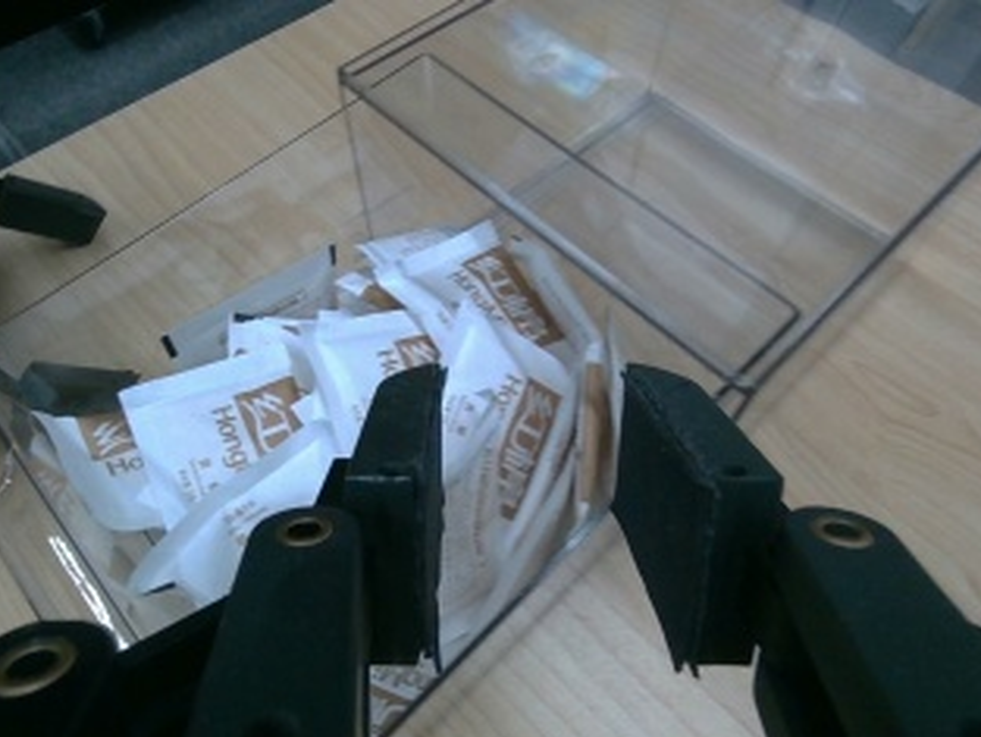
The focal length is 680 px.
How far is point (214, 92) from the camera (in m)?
0.36
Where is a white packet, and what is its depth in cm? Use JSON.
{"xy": [211, 415], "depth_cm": 19.9}
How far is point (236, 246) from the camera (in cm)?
23.5
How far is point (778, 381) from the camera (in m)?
0.28
